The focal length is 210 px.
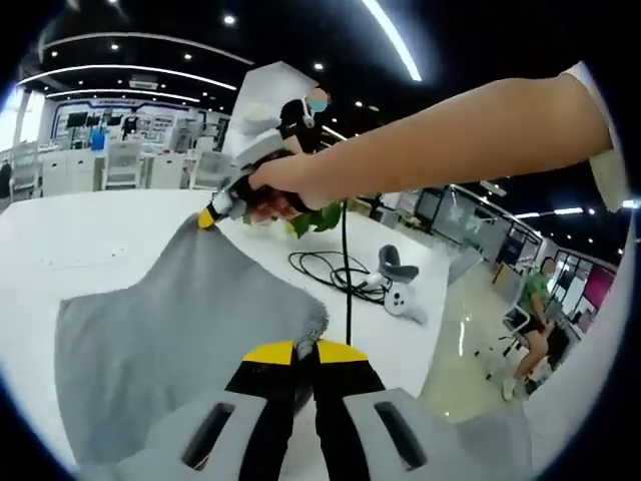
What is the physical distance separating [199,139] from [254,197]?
3.349 m

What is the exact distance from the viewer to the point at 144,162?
1771 mm

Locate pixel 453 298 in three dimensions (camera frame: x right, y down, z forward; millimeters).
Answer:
(2293, 887, 2876)

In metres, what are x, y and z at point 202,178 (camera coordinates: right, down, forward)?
(-1.415, -0.830, 2.349)

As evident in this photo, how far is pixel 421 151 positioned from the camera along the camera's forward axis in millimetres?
152

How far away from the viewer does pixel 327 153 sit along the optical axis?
201 millimetres

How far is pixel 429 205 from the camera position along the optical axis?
5.611 m

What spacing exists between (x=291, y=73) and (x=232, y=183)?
12.252 feet

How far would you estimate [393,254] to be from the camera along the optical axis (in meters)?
0.753

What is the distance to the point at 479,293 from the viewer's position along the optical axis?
3.363 meters

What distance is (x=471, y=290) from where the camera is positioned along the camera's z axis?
341.7 cm

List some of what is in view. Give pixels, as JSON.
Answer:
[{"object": "black cable", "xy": [335, 271]}, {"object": "table", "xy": [90, 230]}, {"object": "towel", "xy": [170, 341]}]

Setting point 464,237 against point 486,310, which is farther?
point 464,237

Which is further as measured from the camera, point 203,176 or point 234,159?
point 203,176

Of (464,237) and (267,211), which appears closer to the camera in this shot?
(267,211)

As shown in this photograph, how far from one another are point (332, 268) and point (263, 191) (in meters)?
0.413

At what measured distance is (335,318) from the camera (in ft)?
1.395

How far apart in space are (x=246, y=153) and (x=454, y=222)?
6.505 m
